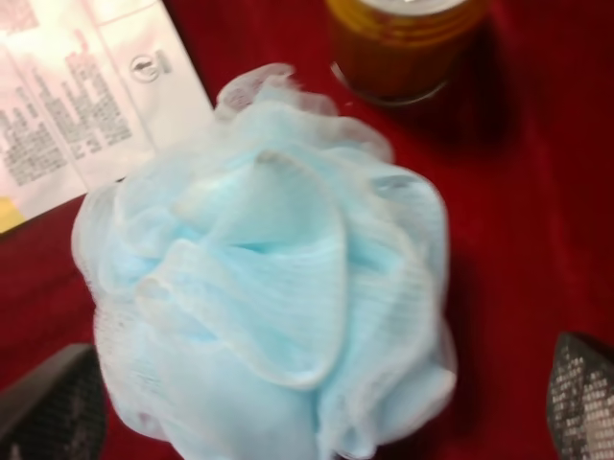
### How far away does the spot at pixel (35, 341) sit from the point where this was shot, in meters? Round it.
approx. 0.28 meters

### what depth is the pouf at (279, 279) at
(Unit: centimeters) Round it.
approx. 17 centimeters

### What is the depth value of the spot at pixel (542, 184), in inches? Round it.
approx. 11 inches

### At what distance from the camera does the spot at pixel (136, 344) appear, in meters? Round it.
approx. 0.18 meters

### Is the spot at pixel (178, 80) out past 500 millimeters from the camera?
no

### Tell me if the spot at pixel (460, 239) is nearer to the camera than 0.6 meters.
yes

